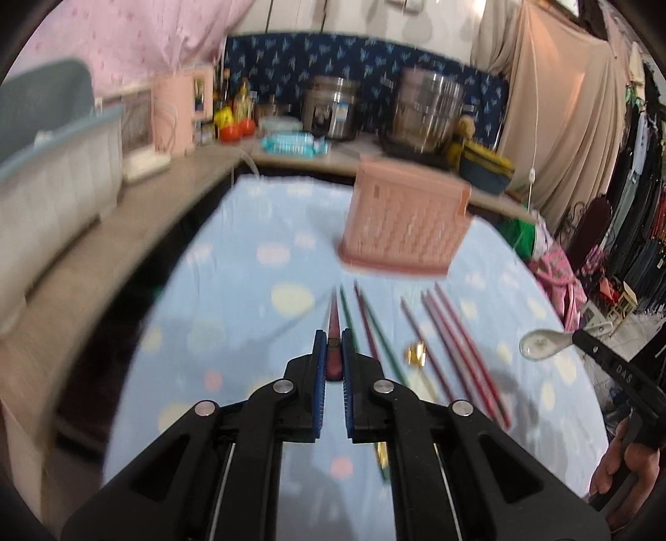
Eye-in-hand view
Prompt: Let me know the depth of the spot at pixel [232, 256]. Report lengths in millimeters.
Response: 341 millimeters

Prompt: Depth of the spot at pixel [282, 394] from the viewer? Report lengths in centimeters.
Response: 7.3 centimeters

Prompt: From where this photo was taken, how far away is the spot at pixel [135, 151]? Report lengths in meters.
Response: 0.404 meters

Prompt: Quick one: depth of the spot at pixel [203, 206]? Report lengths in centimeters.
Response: 45.9 centimeters

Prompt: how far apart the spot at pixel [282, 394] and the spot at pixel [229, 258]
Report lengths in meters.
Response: 0.300 meters

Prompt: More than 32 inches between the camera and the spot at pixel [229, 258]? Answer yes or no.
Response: no

